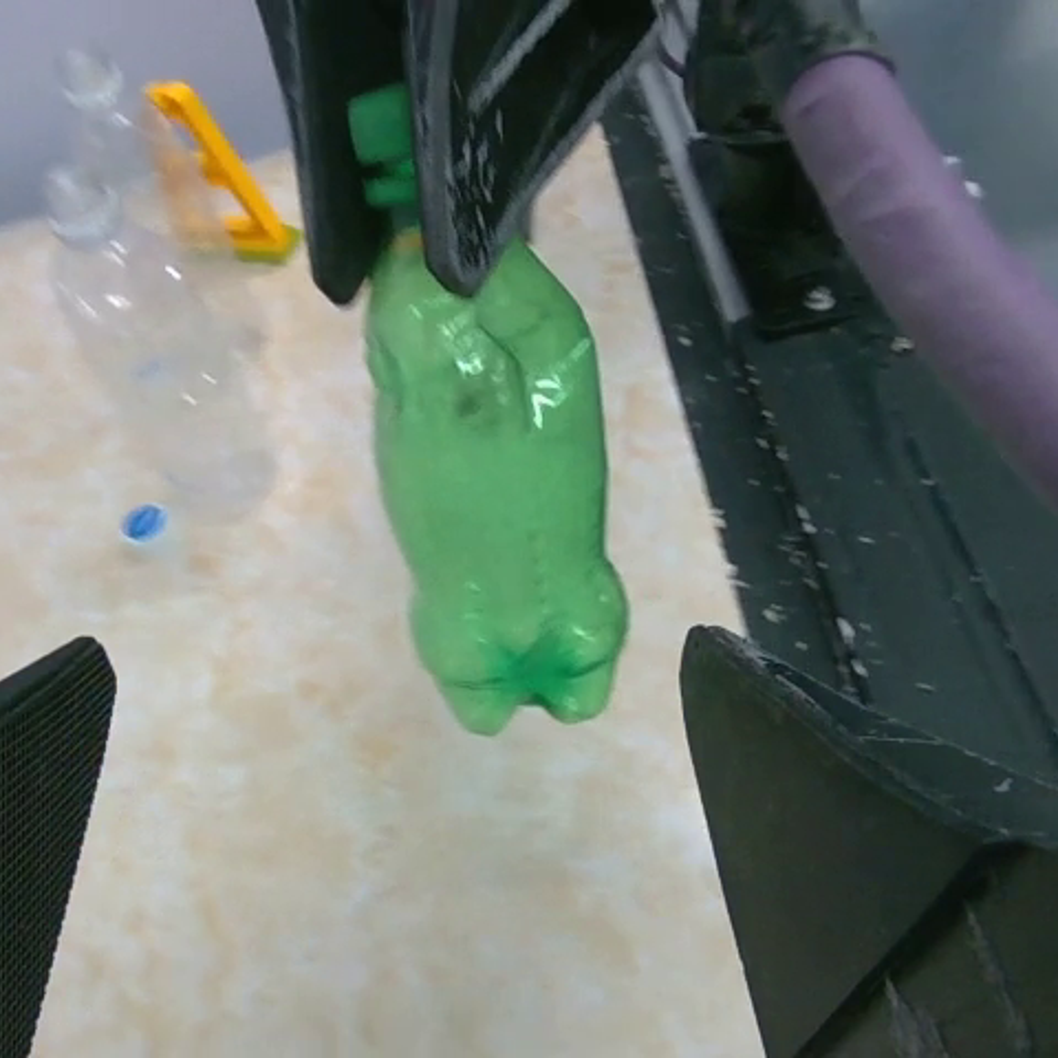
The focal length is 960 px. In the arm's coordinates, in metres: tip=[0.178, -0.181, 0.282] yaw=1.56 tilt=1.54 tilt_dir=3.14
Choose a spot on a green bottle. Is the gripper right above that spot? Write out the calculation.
Green bottle: pixel (483, 362)
Going straight down, the gripper lands at: (630, 1014)
Offset right in the picture: about 0.014 m (as if seen from straight overhead; perspective puts the point's pixel left of the landing spot)
Offset up in the picture: about 0.080 m
Picture right, in the arm's axes = (cos(yaw), sin(yaw)) = (cos(1.56), sin(1.56)) = (0.011, 1.000)
Picture up, in the arm's axes = (-sin(yaw), cos(yaw)) = (-1.000, 0.011)
Move = offset right * picture right + offset up * picture up = 0.014 * (0.011, 1.000) + 0.080 * (-1.000, 0.011) = (-0.080, 0.015) m
Target = tip + move = (0.178, -0.181) + (-0.080, 0.015) = (0.098, -0.166) m
Distance to move = sqrt((-0.080)^2 + 0.015^2) = 0.081 m
Lined up (within 0.02 m)? 0.081 >= 0.02, so no
